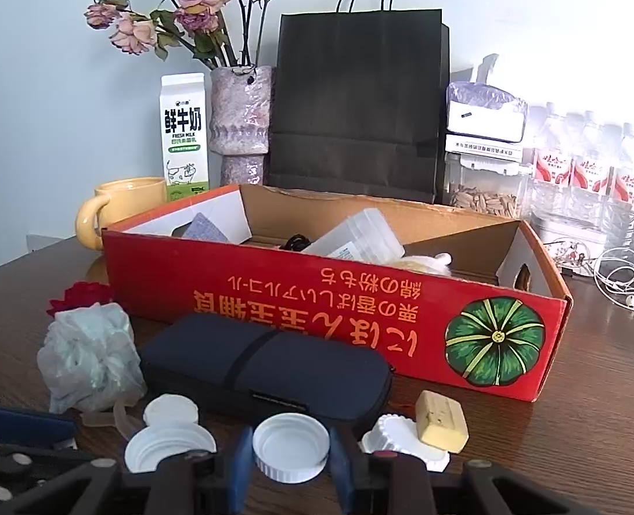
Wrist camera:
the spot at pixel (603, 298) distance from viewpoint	16.7 inches.
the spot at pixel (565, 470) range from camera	7.0 inches.
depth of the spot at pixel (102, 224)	18.6 inches.
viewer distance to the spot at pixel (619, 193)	20.3 inches.
